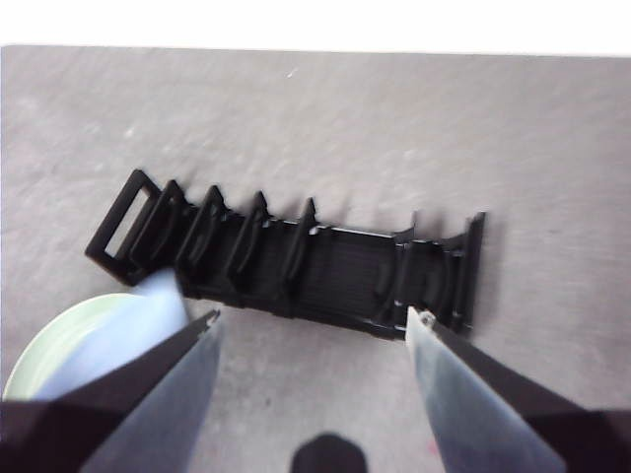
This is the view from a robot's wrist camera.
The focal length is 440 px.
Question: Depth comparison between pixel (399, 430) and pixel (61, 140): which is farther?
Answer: That would be pixel (61, 140).

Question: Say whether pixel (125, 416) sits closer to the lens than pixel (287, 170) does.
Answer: yes

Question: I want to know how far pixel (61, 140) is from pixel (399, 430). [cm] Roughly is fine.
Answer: ~65 cm

